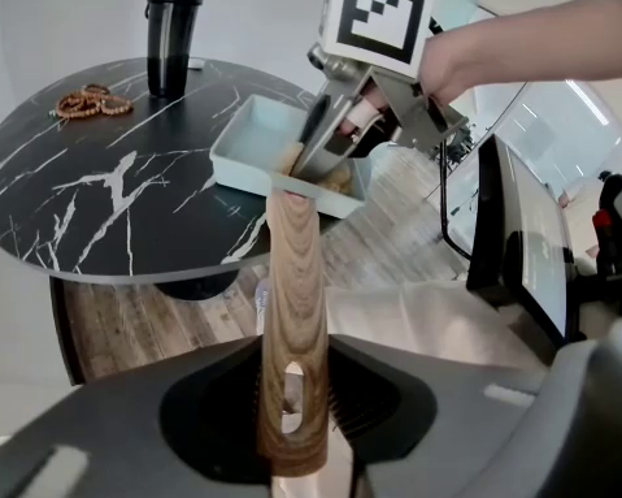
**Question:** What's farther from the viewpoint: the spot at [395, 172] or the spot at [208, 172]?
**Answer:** the spot at [395, 172]

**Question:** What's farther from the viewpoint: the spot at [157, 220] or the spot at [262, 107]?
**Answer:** the spot at [262, 107]

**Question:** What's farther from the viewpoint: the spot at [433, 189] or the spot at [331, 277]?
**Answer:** the spot at [433, 189]

